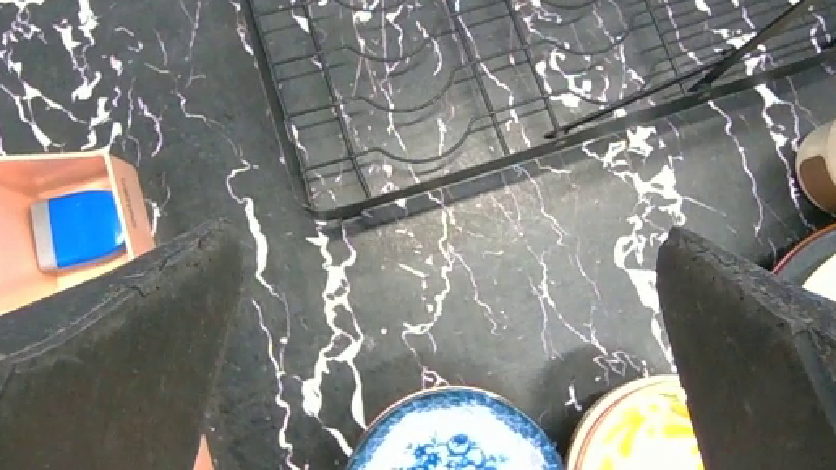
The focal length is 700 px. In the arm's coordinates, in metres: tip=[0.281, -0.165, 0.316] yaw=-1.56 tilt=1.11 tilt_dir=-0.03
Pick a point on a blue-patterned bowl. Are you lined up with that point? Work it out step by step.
Blue-patterned bowl: at (454, 465)
Going straight down, the gripper lands at: (419, 292)
Gap right in the image ~ 0.020 m
Gap up in the image ~ -0.098 m
Image right, in the arm's axes = (cos(yaw), sin(yaw)) = (cos(-1.56), sin(-1.56)) = (0.011, -1.000)
Image up, in the arm's axes = (-sin(yaw), cos(yaw)) = (1.000, 0.011)
Move = gap right * image right + gap up * image up = 0.020 * (0.011, -1.000) + (-0.098) * (1.000, 0.011) = (-0.098, -0.021) m
Target = tip + move = (0.281, -0.165) + (-0.098, -0.021) = (0.183, -0.186) m
Distance to move = sqrt((-0.098)**2 + (-0.021)**2) = 0.100 m
Lined up (within 0.02 m)? 0.100 >= 0.02, so no
